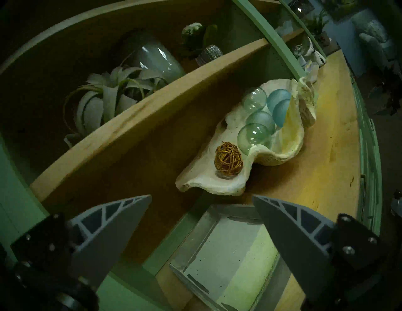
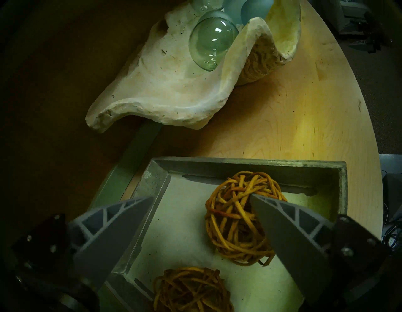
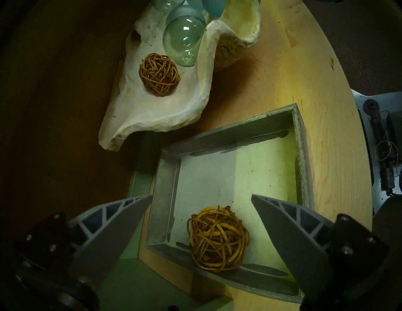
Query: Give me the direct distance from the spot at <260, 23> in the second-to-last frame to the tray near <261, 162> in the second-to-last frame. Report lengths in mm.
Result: about 141 mm
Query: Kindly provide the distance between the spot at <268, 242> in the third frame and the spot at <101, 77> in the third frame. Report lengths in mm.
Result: about 498 mm
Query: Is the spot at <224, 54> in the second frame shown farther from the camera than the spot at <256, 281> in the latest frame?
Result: yes
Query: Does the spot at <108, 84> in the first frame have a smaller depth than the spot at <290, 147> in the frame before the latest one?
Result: no
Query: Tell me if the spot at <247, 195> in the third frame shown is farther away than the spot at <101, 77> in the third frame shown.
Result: no
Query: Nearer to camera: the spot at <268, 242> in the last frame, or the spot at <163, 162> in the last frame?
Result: the spot at <268, 242> in the last frame
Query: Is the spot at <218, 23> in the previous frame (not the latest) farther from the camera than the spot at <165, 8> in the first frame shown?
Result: no
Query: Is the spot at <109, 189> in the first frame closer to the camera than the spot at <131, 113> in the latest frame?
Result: no
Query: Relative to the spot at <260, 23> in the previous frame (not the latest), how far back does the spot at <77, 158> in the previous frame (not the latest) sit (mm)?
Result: about 157 mm
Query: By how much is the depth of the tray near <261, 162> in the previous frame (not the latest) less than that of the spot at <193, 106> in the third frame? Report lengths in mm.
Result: 53 mm
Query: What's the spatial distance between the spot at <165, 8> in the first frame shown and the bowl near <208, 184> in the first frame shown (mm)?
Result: about 502 mm
